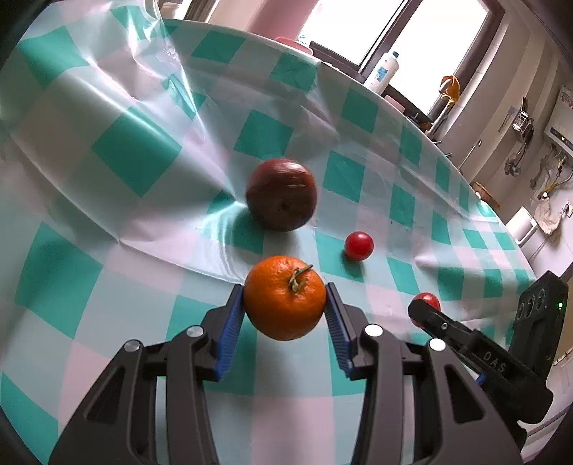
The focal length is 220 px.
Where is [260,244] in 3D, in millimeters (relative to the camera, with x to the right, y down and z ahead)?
(-22, 7, 189)

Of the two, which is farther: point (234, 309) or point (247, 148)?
point (247, 148)

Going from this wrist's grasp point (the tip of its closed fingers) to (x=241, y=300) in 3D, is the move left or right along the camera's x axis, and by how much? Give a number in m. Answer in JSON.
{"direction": "left", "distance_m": 0.022}

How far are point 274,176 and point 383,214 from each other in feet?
0.618

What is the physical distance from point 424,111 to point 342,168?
1082 millimetres

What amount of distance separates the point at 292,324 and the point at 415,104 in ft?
4.118

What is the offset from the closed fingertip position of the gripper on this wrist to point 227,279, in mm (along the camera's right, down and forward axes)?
(-41, -3, 20)

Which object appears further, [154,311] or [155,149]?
[155,149]

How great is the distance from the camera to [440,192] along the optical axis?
13.55 inches

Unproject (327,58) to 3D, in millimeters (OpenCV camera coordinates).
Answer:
(186, -775, 724)

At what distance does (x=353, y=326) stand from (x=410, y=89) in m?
1.218

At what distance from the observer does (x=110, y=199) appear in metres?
0.114

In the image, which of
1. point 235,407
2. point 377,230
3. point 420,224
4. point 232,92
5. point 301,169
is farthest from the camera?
point 420,224

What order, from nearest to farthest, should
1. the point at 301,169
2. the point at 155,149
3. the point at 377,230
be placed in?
the point at 155,149 < the point at 301,169 < the point at 377,230

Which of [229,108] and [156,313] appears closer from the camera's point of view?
[156,313]

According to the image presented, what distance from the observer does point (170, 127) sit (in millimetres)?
152

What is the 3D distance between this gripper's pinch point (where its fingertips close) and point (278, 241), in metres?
0.077

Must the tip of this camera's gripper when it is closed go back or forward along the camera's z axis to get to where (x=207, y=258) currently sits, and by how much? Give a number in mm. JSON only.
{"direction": "forward", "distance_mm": 24}

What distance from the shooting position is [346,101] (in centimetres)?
26.2

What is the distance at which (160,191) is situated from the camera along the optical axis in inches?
5.81

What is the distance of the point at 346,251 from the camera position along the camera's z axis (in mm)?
228

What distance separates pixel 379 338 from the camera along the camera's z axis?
70 mm

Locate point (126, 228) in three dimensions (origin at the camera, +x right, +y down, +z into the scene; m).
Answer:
(-0.114, -0.005, 0.129)

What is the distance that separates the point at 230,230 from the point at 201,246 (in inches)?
1.29

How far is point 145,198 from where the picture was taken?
139 mm

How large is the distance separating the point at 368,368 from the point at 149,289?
0.128 meters

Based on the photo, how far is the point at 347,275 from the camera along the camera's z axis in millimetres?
212
